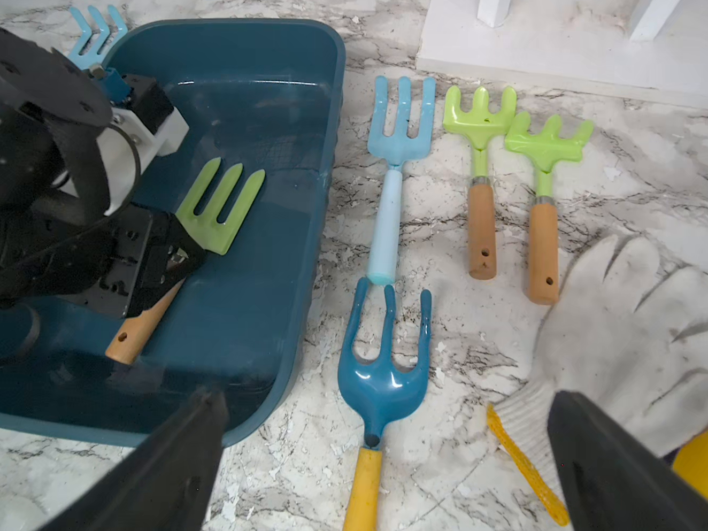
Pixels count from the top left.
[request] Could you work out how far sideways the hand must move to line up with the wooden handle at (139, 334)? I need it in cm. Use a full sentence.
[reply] The lateral offset of the wooden handle at (139, 334) from the gripper fingertips is 19 cm left.
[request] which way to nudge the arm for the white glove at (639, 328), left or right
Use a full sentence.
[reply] Relative to the end effector, the white glove at (639, 328) falls on the right.
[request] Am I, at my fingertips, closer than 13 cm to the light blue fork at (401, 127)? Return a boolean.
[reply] false
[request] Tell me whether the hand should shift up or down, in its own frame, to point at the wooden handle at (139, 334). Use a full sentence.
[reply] For pointing at the wooden handle at (139, 334), the required vertical shift in the gripper's own frame is down.
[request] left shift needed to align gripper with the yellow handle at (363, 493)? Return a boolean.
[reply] true
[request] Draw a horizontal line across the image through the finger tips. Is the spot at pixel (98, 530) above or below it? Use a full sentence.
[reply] In the image, the spot at pixel (98, 530) is below the finger tips.
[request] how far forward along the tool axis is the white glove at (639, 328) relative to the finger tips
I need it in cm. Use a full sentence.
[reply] Along the tool axis, the white glove at (639, 328) sits beyond the tool tip by 15 cm.
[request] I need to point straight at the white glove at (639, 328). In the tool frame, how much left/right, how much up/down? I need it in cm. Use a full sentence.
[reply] To line the gripper up with the white glove at (639, 328) in its own frame, it should move 20 cm right and 11 cm down.
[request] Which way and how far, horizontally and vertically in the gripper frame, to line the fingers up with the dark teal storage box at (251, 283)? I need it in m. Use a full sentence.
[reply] The sideways and vertical offset from the gripper's axis to the dark teal storage box at (251, 283) is 0.11 m left and 0.11 m down.
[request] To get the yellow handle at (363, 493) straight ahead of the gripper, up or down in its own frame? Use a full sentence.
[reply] To aim directly at the yellow handle at (363, 493), the end effector must shift, in its own frame, down.
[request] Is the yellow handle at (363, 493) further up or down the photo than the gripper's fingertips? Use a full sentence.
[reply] The yellow handle at (363, 493) is further down in the photo.
